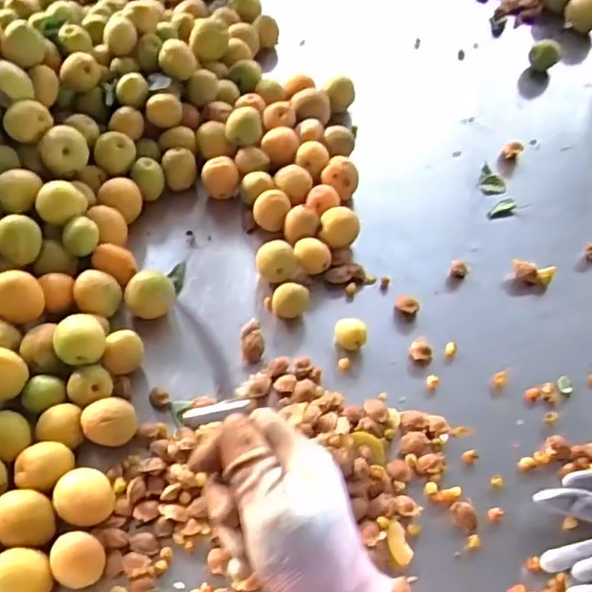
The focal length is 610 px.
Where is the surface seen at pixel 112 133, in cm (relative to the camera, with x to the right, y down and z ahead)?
(-19.7, -16.8, 67.7)

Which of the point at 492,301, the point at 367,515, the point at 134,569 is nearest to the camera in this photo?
the point at 134,569

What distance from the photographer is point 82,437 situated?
490mm

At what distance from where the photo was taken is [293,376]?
0.553 meters

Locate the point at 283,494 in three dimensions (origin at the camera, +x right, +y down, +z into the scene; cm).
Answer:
(-0.7, 10.3, 30.5)

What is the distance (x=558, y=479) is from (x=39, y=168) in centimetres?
58.2

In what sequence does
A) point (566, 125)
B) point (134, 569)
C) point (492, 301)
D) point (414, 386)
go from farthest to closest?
1. point (566, 125)
2. point (492, 301)
3. point (414, 386)
4. point (134, 569)

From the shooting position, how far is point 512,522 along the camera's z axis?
49.7 centimetres

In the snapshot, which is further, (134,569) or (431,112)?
(431,112)

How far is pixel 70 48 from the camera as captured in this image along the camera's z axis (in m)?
0.717

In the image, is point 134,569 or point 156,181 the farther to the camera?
point 156,181

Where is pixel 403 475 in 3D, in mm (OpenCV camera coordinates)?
(89, 151, 498)

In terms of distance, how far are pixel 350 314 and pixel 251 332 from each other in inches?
4.24

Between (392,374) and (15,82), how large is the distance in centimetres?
47.6

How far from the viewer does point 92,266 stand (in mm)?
604

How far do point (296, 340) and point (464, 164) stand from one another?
1.015ft

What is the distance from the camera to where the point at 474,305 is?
644mm

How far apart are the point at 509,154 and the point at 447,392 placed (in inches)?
12.67

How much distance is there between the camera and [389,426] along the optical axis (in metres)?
0.530

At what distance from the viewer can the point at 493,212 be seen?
71.2cm

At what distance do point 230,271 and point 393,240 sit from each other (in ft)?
0.575

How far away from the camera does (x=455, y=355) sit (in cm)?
60.0
